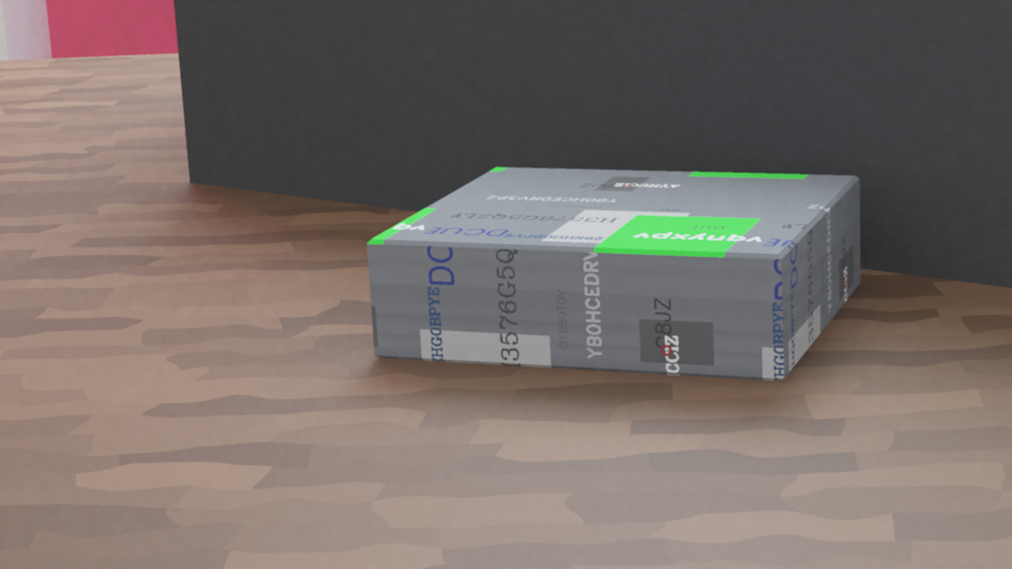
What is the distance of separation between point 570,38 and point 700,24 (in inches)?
1.52

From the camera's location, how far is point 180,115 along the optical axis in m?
0.740

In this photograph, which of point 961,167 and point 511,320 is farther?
point 961,167

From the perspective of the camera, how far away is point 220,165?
616 mm

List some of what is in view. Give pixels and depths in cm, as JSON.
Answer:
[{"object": "box", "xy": [620, 271], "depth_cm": 41.6}]

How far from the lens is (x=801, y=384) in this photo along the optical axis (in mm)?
409

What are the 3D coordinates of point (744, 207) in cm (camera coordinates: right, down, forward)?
(4.9, -1.6, 44.5)

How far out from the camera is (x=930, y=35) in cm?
46.7

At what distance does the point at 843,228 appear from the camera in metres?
0.457

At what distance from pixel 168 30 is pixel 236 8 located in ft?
11.396

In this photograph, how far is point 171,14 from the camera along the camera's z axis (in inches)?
157.70

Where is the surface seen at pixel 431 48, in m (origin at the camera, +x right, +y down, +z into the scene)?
(-0.019, -0.061, 0.557)

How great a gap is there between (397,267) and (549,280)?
0.106ft

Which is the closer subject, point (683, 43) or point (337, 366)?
point (337, 366)

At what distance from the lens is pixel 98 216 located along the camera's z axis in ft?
1.926

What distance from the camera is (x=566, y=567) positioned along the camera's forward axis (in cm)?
32.6

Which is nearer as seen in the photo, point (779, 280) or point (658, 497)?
point (658, 497)
